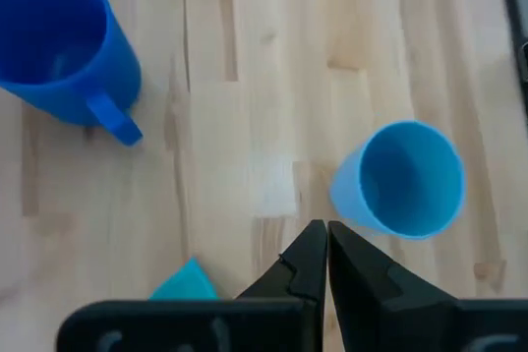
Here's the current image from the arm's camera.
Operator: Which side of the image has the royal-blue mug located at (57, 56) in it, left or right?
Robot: left
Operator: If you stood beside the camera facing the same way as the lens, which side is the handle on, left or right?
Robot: left
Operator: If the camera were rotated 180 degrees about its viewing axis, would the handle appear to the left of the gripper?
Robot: no
